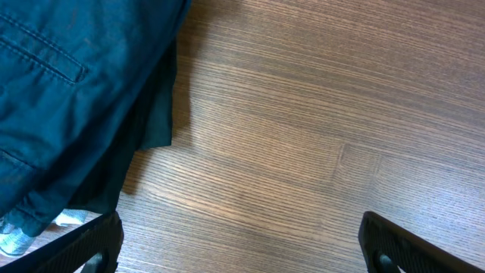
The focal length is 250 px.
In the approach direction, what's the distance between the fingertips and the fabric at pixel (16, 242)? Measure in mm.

59

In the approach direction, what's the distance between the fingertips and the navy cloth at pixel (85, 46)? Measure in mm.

86

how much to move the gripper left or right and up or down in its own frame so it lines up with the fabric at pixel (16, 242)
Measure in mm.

left: 170 and down: 79

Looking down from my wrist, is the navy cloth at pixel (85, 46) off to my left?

Yes.

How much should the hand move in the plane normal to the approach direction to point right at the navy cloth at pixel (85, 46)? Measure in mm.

left: 95 and up: 57

